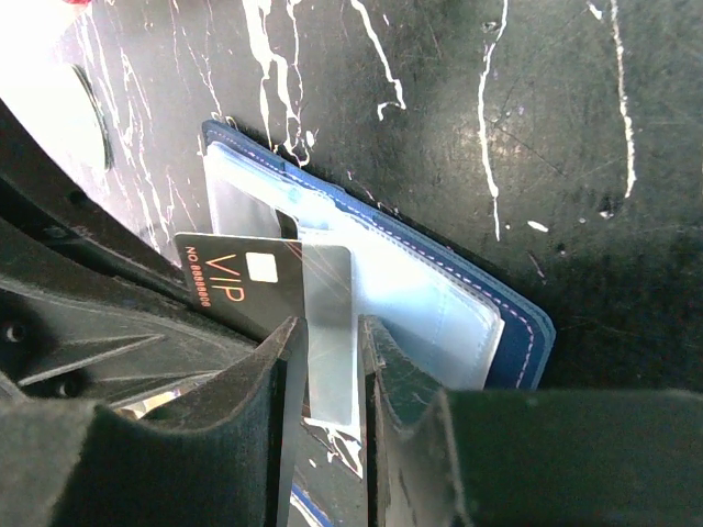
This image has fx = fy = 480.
- the dark VIP card at (x=242, y=271) approach depth from the gripper tips (millimetres): 13
- left or right from the gripper to the dark VIP card at (x=242, y=271): left
